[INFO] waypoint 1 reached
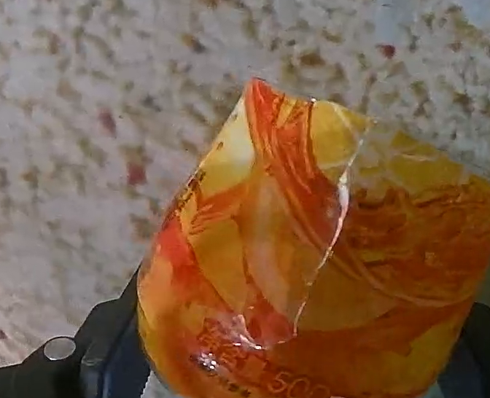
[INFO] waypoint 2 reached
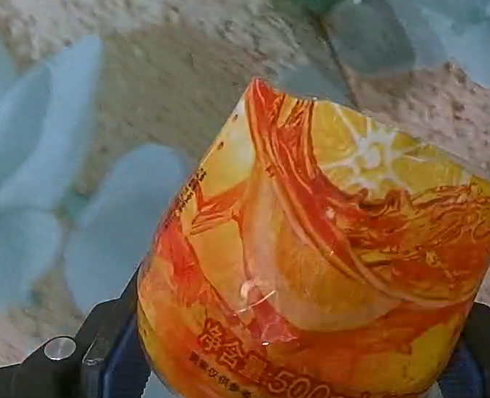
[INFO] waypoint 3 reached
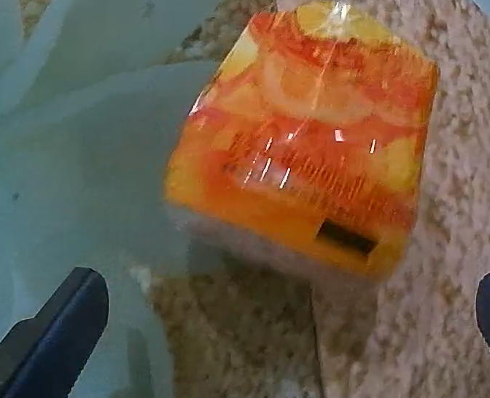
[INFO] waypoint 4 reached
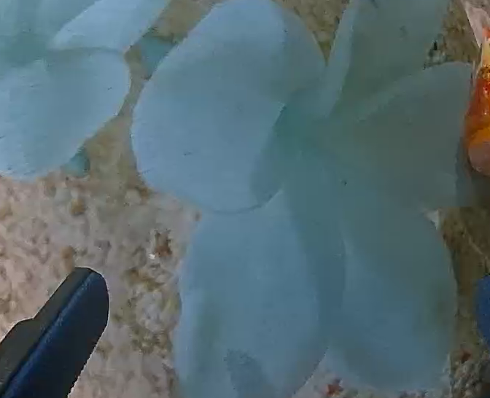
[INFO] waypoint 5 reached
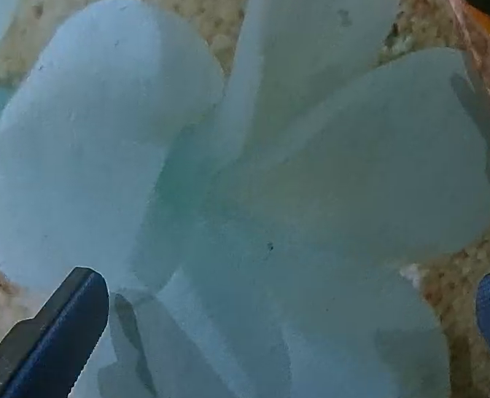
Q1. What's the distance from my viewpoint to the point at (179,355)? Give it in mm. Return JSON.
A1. {"estimate_mm": 134}

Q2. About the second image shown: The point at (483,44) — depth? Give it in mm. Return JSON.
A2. {"estimate_mm": 258}

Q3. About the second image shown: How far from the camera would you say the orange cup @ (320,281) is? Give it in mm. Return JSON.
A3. {"estimate_mm": 61}

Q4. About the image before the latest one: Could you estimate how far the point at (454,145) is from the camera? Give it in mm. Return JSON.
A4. {"estimate_mm": 201}

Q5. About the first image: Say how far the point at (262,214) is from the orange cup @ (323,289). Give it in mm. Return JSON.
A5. {"estimate_mm": 15}

